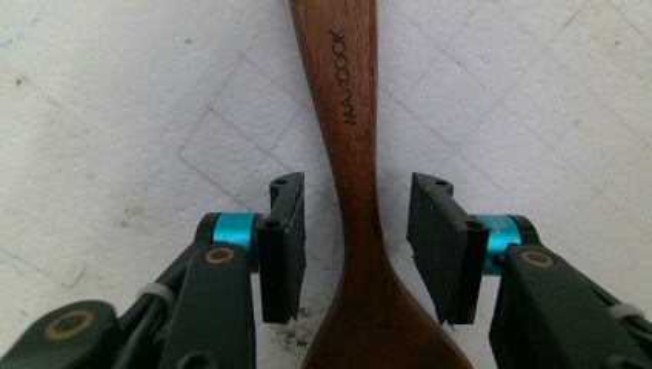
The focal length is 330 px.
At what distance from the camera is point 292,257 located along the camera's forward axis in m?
0.073

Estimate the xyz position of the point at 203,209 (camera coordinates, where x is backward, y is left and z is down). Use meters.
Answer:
(-0.117, 0.043, 0.009)

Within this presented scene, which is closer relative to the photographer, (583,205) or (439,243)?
(439,243)

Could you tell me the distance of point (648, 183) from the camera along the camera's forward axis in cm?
10.9

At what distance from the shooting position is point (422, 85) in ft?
0.340

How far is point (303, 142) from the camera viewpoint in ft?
0.359

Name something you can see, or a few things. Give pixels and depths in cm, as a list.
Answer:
- handle (346,99): 8.0 cm

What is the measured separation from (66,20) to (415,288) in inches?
5.64

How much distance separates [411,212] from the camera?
9.4cm

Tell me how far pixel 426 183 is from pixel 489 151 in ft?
0.119

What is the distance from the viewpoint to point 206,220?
0.079 metres

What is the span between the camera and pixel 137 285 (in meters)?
0.125

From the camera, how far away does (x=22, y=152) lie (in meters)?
0.113

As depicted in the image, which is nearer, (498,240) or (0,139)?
(498,240)

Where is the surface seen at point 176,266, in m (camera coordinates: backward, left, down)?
(-0.071, 0.032, 0.018)

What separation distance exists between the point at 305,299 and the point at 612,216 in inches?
4.36

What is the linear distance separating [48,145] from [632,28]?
0.615 ft
